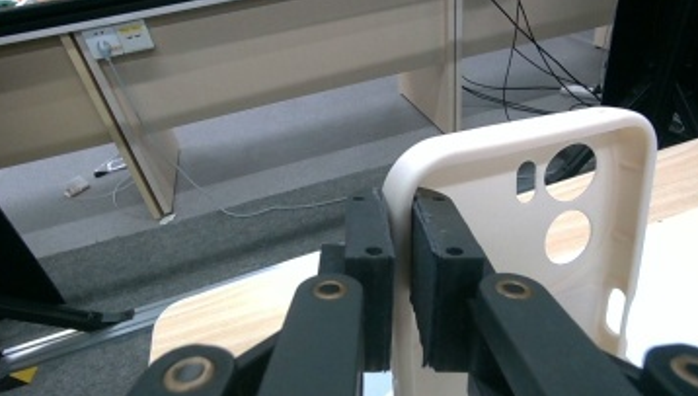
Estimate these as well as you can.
Query: Depth of the spot at pixel (38,172) from the viewer? Round it. Reply in plain English.
Result: Looks like 2.0 m.
Query: Answer this for the image: the spot at pixel (195,274) closer to the camera than the spot at pixel (517,84)?
Result: yep
Query: Compute the depth of the phone case at (521,252) in camera coordinates. Round it. Reply in plain English.
Result: Close to 0.1 m.
Query: Which is the closer of the two, the spot at pixel (12,237) or the spot at pixel (125,328)? Reply in plain English.
Result: The spot at pixel (12,237), I think.
